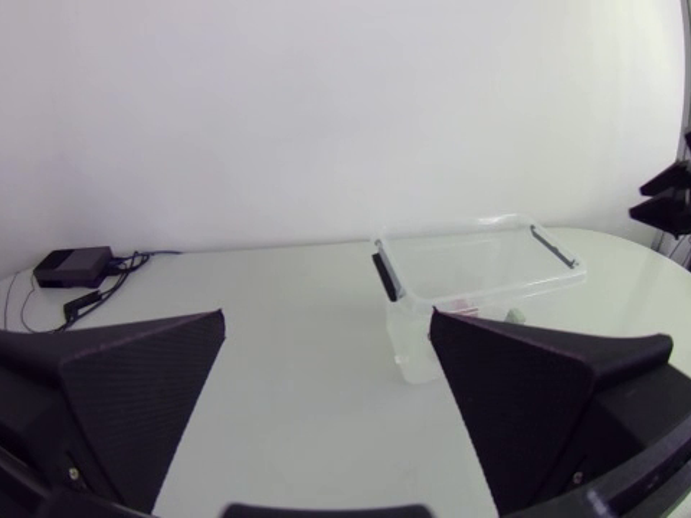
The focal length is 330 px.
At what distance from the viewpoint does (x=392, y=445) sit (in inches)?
14.25

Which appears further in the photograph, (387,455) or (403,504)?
(387,455)

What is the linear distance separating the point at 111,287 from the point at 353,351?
57.7 centimetres

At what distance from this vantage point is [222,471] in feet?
1.054

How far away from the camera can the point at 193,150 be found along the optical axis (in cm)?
64.2

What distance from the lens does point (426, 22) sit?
1.799ft

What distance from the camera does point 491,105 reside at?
662mm

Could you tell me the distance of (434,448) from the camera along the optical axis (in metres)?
0.354

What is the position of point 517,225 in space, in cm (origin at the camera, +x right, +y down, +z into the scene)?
(29.9, -5.4, 50.8)

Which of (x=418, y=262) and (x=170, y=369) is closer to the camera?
(x=170, y=369)

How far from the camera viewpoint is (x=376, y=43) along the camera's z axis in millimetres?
570

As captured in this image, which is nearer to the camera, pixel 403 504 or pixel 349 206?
pixel 403 504

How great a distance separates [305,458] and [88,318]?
1.775ft

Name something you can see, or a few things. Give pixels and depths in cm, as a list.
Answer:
- small black box [74,266]: 60.2 cm
- container [477,266]: 53.3 cm

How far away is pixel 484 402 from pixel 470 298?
276 mm

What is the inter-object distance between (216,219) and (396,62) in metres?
0.549

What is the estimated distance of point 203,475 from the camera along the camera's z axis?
1.020ft

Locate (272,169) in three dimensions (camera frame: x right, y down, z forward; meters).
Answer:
(-0.161, -0.199, 0.692)
